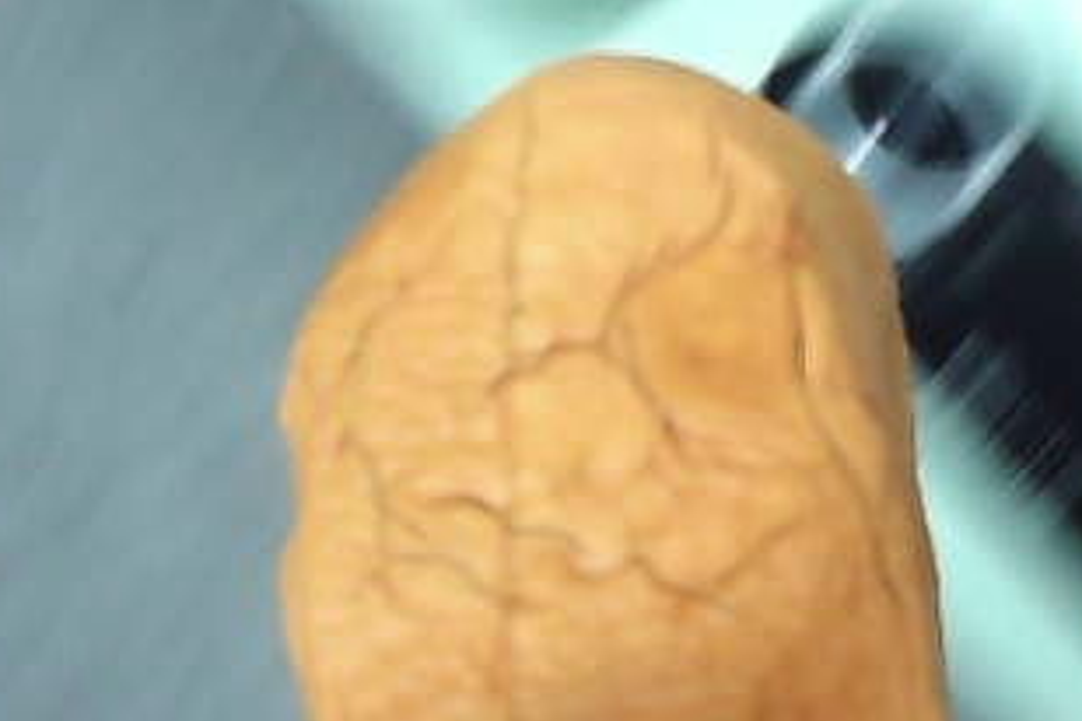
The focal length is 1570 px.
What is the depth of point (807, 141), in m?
0.117
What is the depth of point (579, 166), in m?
0.108
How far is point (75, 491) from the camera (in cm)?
30.8
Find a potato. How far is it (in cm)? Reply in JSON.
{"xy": [621, 649], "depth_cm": 9.7}
